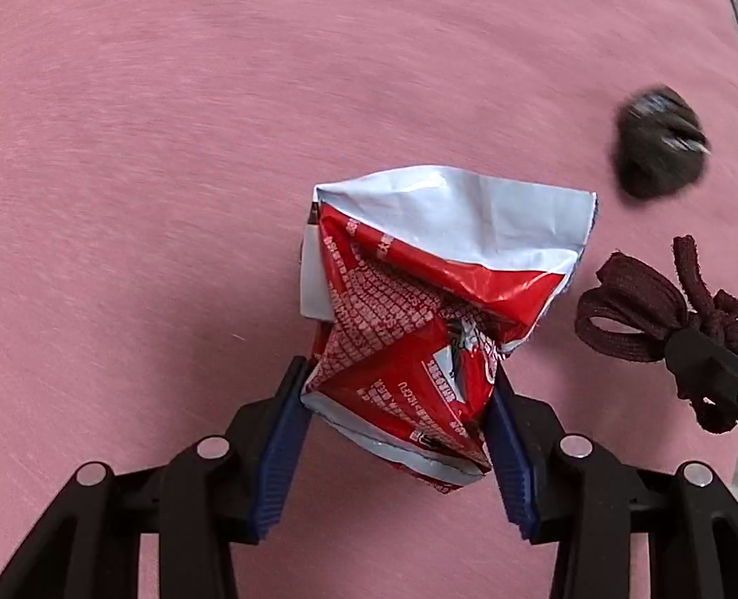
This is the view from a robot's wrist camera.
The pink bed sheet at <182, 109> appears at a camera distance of 15 centimetres.
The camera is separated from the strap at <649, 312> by 13 centimetres.
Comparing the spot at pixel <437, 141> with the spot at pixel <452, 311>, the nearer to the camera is the spot at pixel <452, 311>.
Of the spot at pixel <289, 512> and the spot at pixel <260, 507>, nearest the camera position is the spot at pixel <260, 507>.
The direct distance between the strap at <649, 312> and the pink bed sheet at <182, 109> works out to 20 centimetres.
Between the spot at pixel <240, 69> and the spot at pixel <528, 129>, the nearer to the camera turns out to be the spot at pixel <240, 69>.
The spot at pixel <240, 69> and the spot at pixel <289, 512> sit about 20 centimetres from each other.
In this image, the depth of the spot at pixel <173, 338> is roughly 16 centimetres.
